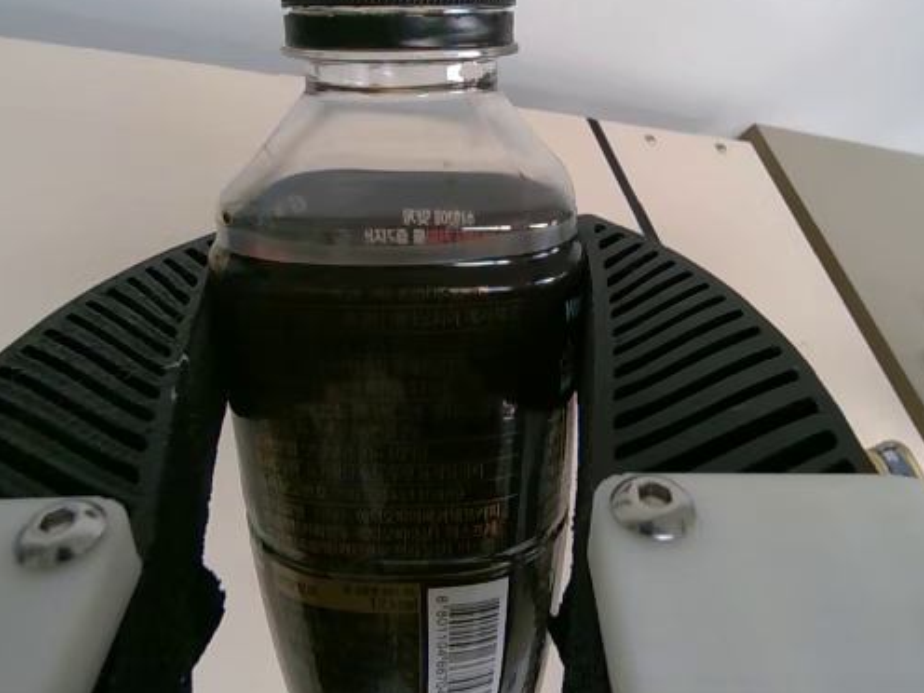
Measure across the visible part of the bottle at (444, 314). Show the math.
Physical size ≈ 5.4 cm
Endpoints: (215, 314), (578, 314)
Size in pixels = 578 - 215 = 363 px
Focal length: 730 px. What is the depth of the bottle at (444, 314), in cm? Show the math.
Distance = focal length · physical size / size in pixels = 730 · 5.4 / 363 = 10.9 cm
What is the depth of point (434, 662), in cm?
11.5
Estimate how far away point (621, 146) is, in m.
0.755
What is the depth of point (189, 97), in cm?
52.6
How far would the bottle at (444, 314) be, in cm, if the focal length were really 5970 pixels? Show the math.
Distance = focal length · physical size / size in pixels = 5970 · 5.4 / 363 = 88.8 cm
